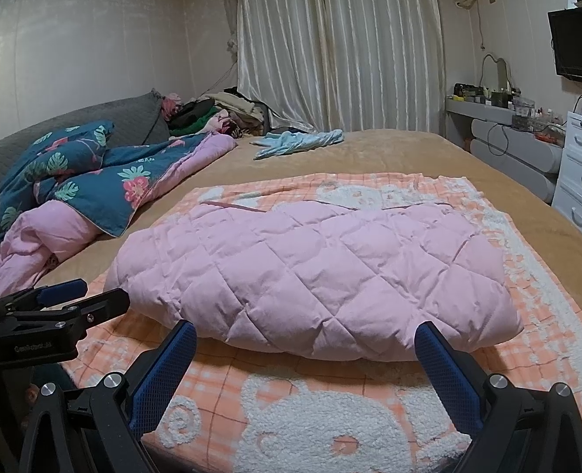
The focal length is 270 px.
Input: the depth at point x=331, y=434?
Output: 218 millimetres
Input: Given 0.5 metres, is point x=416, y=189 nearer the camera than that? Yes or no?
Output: No
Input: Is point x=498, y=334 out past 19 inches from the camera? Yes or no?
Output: No
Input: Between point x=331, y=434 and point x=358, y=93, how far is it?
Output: 2985 millimetres
